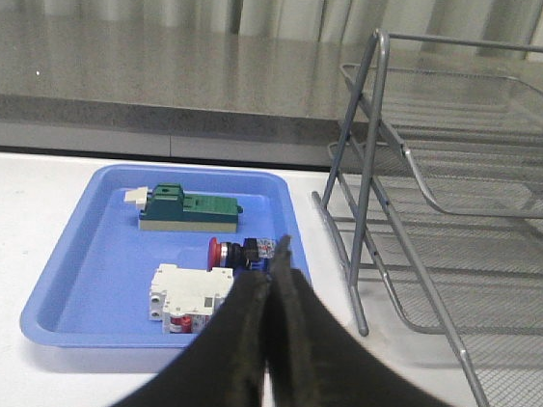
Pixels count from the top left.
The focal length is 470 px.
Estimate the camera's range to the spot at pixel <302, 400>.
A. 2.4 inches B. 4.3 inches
A
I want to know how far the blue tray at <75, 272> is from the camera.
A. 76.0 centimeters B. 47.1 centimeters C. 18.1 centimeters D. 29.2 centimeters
B
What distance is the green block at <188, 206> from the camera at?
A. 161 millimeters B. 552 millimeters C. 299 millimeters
B
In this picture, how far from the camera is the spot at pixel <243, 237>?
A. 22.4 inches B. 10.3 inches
A
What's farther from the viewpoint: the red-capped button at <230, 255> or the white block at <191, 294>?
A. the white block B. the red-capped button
B
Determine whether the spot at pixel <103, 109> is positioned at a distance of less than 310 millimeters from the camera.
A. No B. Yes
A
